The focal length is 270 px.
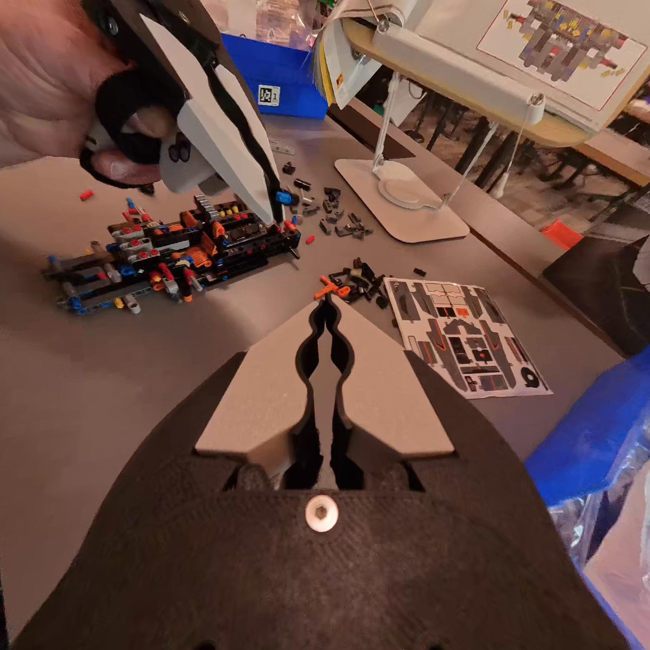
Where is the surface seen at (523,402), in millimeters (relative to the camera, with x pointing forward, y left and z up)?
(276, -201, -79)

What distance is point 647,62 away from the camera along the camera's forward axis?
0.895ft

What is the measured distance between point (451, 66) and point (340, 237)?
0.215 m

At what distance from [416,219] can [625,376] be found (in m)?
0.310

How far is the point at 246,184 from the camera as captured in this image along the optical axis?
14.9 cm

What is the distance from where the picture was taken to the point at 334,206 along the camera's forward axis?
400 millimetres

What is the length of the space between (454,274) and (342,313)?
0.319 m

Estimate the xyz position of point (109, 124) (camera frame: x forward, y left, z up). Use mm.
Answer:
(145, 115, 107)

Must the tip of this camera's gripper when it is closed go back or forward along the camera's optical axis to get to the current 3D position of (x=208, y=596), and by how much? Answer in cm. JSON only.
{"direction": "back", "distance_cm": 11.2}

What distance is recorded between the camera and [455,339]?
301mm

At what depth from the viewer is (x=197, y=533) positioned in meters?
0.047

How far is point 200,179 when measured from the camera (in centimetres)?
16.2

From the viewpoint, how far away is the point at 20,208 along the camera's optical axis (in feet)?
0.869

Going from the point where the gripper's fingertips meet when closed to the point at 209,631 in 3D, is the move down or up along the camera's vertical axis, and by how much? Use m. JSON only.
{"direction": "down", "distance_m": 0.057}

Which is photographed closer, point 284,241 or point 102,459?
point 102,459

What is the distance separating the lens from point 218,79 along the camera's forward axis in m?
0.158

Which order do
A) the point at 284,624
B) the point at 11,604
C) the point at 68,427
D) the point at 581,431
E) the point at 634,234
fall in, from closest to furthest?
the point at 284,624 < the point at 11,604 < the point at 68,427 < the point at 581,431 < the point at 634,234

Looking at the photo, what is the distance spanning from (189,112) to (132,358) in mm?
172

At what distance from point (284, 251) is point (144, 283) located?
14.3 cm

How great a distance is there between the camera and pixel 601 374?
322 mm

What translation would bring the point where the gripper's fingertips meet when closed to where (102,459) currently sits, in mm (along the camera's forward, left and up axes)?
(19, 140, -99)

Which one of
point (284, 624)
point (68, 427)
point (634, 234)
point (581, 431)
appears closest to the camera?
point (284, 624)

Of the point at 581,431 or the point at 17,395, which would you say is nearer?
the point at 17,395

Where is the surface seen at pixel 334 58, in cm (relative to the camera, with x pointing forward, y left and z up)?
(43.3, -1.5, 42.3)

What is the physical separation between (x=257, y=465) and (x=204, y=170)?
0.162 metres

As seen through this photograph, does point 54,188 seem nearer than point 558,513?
No

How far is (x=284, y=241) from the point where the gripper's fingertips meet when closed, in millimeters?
175
